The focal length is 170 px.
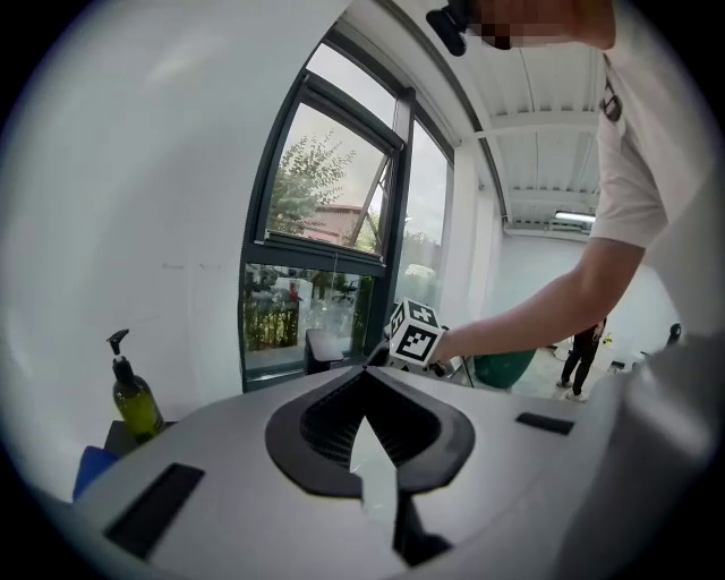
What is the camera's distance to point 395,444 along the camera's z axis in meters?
0.076

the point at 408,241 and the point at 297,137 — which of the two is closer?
the point at 297,137

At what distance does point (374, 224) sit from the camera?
0.972 m

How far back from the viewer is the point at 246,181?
27.6 cm

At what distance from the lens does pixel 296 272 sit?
0.801m

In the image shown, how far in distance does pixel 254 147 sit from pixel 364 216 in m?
0.697

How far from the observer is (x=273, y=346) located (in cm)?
80.7

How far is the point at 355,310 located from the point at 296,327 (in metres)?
0.400

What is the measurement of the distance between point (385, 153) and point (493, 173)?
2126mm

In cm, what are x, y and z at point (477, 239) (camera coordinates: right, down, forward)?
(160.2, -65.9, 211.0)

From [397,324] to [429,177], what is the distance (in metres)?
1.712

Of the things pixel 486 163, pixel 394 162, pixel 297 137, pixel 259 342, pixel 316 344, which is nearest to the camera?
pixel 316 344

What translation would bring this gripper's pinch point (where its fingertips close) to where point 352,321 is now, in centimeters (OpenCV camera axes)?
(-8.0, 17.9, 100.9)

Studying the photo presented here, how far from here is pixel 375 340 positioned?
104.9 centimetres

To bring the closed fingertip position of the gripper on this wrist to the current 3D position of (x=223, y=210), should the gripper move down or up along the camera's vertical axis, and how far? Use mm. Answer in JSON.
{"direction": "up", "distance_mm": 201}

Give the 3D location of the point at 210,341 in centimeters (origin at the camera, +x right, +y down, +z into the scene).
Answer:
(-31.7, 11.4, 27.4)

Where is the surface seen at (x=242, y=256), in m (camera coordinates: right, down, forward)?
(-0.389, -0.096, 0.481)

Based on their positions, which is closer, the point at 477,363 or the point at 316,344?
the point at 316,344

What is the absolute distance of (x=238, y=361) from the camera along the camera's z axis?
1.042ft

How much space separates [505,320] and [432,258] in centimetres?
161.0

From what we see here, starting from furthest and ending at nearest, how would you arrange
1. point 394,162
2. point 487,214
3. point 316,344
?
1. point 487,214
2. point 394,162
3. point 316,344

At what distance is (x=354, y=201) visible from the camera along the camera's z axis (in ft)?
2.806

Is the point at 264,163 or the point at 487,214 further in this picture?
the point at 487,214

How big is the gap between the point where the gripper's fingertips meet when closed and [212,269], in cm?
34.7

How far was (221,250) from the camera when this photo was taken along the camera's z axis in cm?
27.2

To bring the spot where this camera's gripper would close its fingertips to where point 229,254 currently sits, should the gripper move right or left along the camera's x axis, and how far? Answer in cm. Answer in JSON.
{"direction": "left", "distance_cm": 27.2}

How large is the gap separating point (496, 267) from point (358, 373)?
3794 mm
